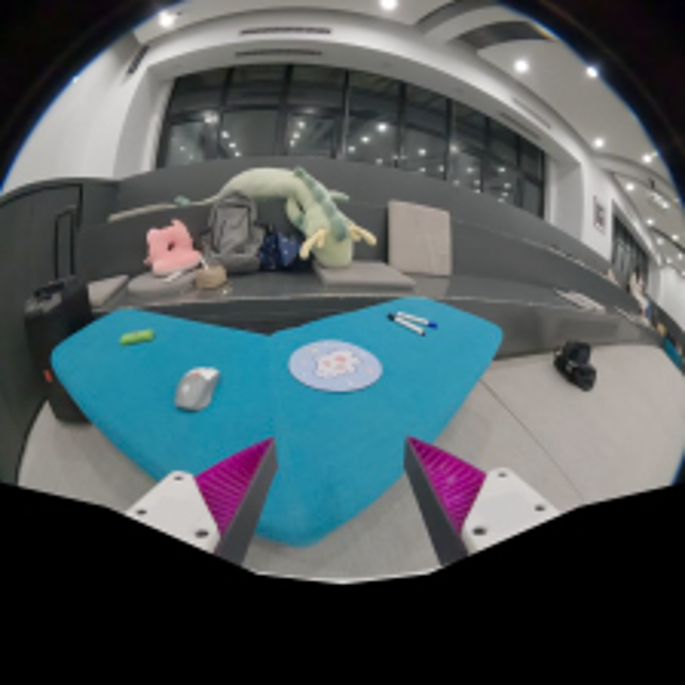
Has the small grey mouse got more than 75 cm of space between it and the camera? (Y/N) N
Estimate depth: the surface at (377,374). 55 cm
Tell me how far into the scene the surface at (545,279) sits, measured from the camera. 219 cm
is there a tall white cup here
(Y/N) N
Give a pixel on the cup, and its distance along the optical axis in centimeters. not visible
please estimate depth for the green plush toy 133 cm
